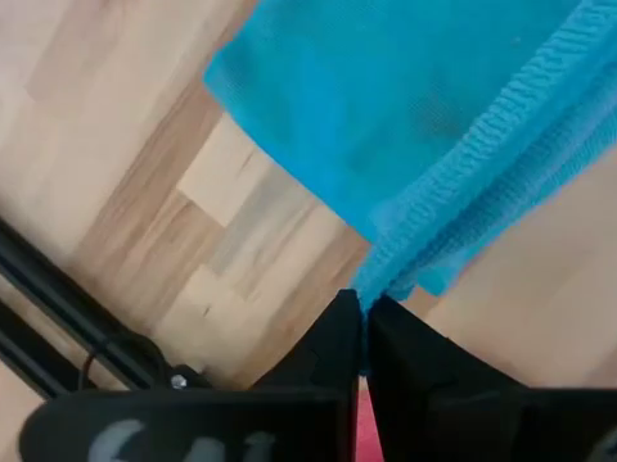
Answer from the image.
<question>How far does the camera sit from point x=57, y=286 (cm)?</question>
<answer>29.0 centimeters</answer>
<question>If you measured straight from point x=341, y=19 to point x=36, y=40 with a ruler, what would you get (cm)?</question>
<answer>20.8 centimeters</answer>
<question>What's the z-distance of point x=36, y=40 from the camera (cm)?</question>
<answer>28.4 centimeters</answer>
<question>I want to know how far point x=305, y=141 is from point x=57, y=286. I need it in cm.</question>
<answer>20.0 centimeters</answer>
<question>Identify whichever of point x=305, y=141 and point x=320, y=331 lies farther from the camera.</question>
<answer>point x=305, y=141</answer>
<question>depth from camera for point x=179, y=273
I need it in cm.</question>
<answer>28.1 centimeters</answer>
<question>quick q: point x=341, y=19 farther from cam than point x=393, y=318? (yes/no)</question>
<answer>yes</answer>
